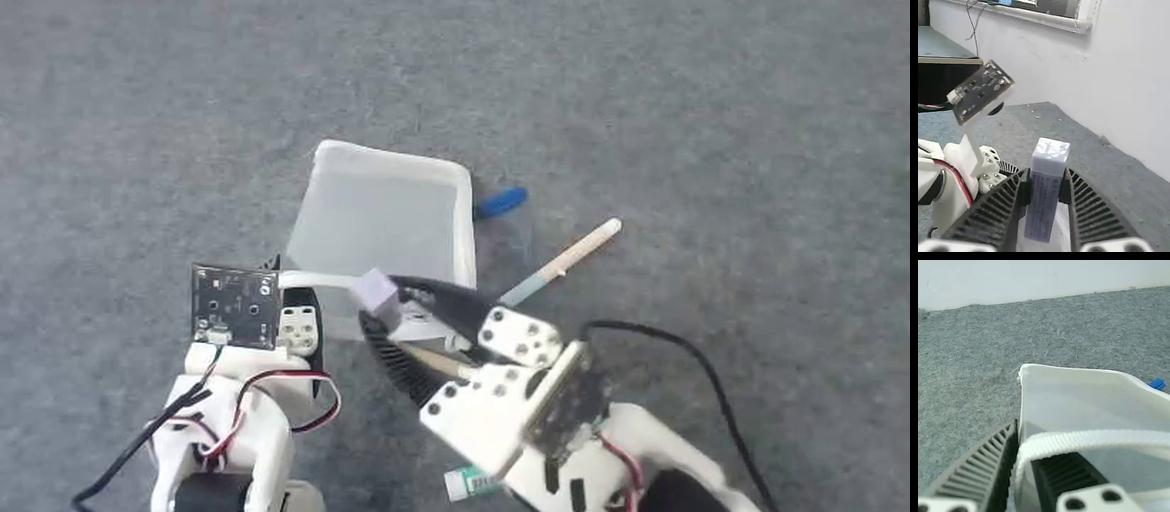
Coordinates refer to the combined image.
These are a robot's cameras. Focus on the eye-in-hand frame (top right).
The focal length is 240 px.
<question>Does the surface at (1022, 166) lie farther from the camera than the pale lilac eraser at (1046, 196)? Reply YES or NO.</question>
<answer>YES.</answer>
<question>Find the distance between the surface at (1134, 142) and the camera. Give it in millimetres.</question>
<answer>557 mm.</answer>
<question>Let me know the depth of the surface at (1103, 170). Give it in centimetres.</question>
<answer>Roughly 47.3 cm from the viewpoint.</answer>
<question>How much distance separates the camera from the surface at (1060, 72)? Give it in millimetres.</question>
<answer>745 mm.</answer>
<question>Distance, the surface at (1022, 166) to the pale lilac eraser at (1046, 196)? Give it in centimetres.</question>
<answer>Roughly 32.7 cm.</answer>
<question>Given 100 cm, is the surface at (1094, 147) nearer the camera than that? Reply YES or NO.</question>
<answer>YES.</answer>
